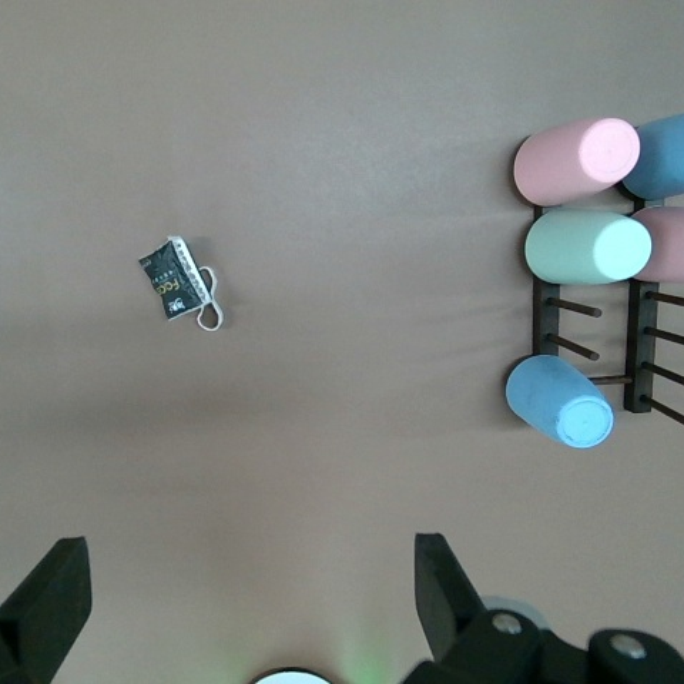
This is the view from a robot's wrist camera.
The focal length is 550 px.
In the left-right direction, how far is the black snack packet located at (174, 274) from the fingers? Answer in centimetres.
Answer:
10.5 cm left
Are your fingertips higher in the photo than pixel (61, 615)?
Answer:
yes
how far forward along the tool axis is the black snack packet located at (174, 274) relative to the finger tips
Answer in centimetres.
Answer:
about 42.1 cm
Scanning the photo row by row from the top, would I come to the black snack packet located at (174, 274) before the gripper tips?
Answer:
yes
